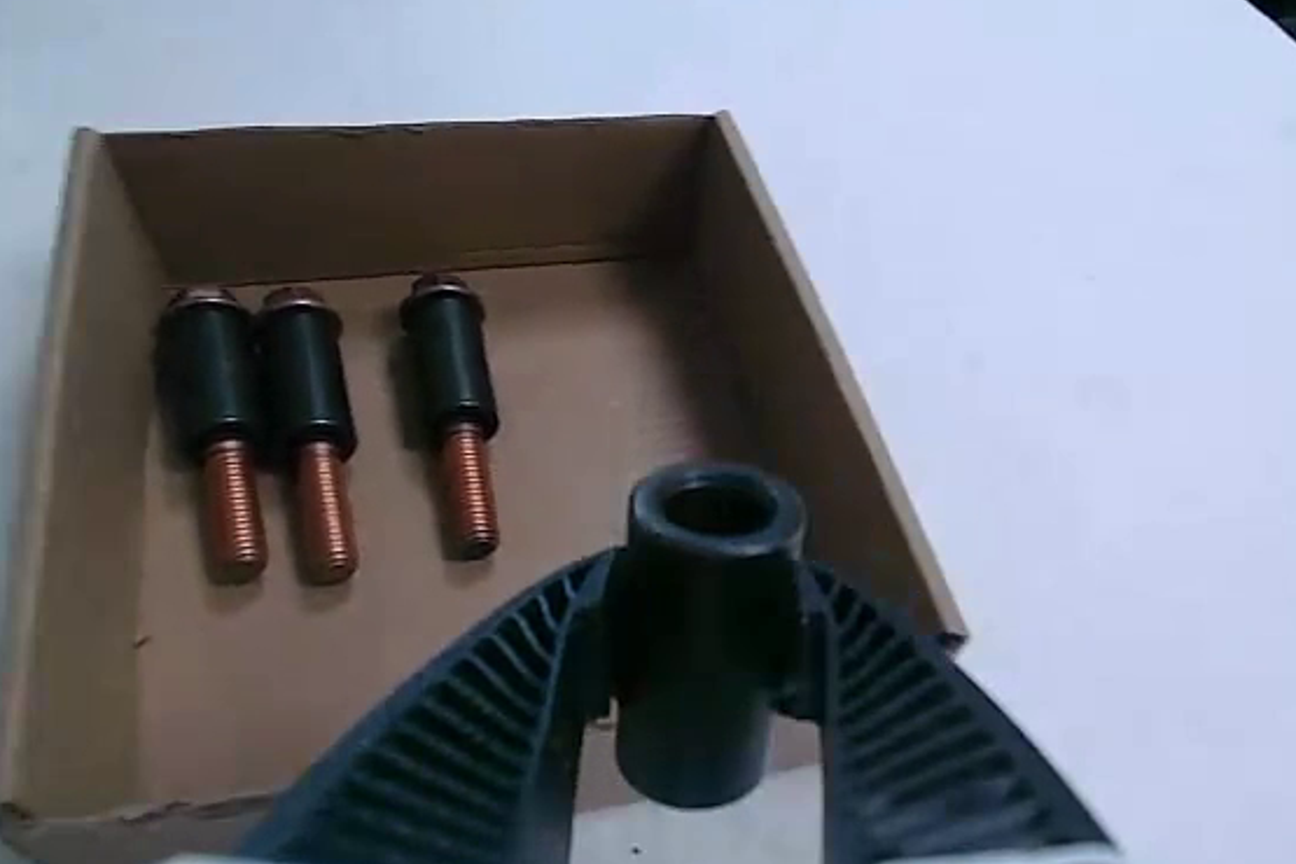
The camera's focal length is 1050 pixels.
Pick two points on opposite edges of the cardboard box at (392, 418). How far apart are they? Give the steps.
Actual size ~ 15.3 cm
Edge pixels: (21, 531), (810, 292)
Apparent size = sqrt((810 - 21)**2 + (531 - 292)**2) = 824 px
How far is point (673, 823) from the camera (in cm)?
20.5
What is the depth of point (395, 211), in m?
0.263
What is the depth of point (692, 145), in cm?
27.3
